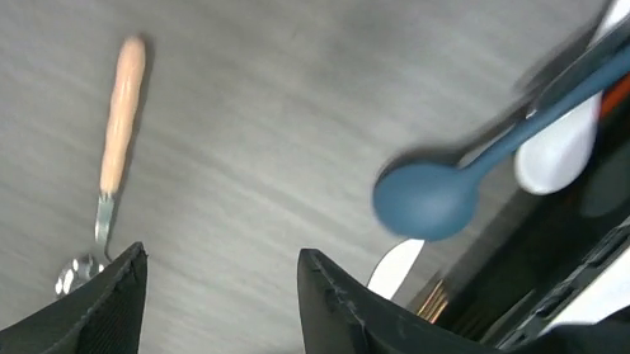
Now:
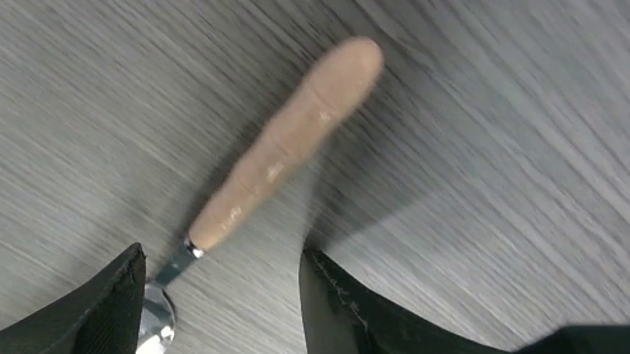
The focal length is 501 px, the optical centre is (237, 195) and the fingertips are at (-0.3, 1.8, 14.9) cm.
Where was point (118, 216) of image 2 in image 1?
[57, 195]
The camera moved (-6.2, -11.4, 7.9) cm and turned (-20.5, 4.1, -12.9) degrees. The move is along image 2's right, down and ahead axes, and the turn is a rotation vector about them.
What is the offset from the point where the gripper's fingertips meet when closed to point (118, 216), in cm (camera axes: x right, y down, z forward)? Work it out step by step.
In image 1: (57, 195)
Lens distortion: small
Corrected for the turn = (57, 195) rotated by (20.5, -4.1, 12.9) degrees = (25, -45)
Shift in y = -45 - 216 = -261 px
Pixels from centre = -45 - 195 = -240 px
Depth = (focal length * move down - pixels from centre * move ahead) / shift = (501 * (-11.4) - (-240) * 7.9) / (-261) = (-5711.4 - (-1896)) / (-261) = -3815.4 / (-261) = 14.6 cm
Right of the camera = (x - centre x) * depth / focal length = (118 - 237) * 14.6 / 501 = -3.5 cm
Down from the camera = (y - centre y) * depth / focal length = (216 - 195) * 14.6 / 501 = 0.6 cm
From the fingertips = (right, down, depth) - fingertips = (-3.5, 0.6, 14.6) - (-0.3, 1.8, 14.9) = (-3.2, -1.2, -0.3) cm
Between the fingers? maybe
